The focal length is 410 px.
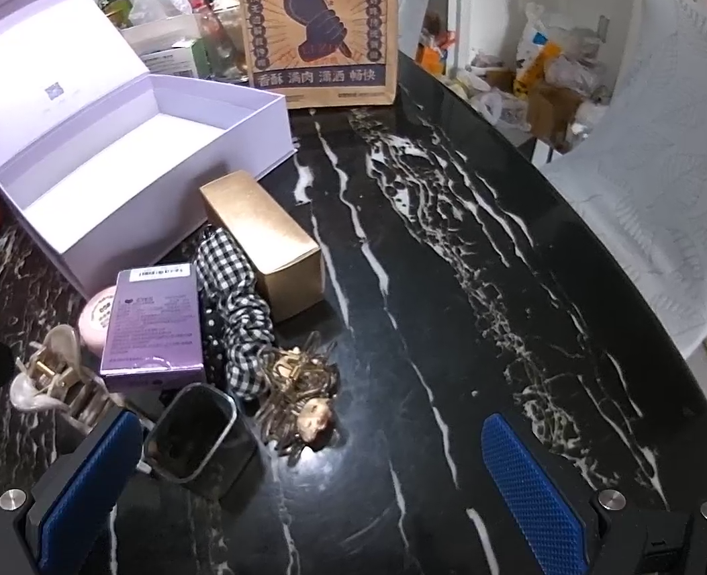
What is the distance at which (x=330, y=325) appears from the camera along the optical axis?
0.801ft

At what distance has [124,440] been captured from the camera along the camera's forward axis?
0.297ft

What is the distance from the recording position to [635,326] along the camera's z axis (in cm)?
23.7

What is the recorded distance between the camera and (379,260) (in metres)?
0.276

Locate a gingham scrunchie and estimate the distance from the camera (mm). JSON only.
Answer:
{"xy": [241, 327], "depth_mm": 201}

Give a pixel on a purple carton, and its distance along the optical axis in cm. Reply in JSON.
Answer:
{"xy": [157, 324], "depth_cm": 19.5}

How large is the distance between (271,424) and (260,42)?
0.354 metres

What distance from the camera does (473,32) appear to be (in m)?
1.790

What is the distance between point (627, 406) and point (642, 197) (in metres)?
0.622

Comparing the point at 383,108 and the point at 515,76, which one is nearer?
the point at 383,108

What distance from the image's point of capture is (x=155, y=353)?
7.01 inches

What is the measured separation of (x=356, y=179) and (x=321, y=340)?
0.155m

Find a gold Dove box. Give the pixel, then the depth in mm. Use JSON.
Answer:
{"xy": [264, 240], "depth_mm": 226}

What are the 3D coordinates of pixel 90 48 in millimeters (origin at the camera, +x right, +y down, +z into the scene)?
(-301, -285, 354)

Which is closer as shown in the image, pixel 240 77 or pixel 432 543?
pixel 432 543

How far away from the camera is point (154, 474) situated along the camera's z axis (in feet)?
0.605

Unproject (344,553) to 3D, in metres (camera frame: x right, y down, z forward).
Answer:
(-0.002, 0.123, 0.163)

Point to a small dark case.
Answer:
(197, 445)

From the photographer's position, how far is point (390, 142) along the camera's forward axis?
1.216 feet

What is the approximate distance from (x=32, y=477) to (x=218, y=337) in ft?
0.501

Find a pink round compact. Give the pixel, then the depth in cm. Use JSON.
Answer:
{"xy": [95, 330], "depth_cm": 21.6}

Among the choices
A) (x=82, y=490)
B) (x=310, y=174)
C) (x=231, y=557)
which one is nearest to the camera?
(x=82, y=490)

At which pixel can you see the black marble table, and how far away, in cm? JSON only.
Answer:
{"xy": [456, 300], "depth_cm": 25.4}
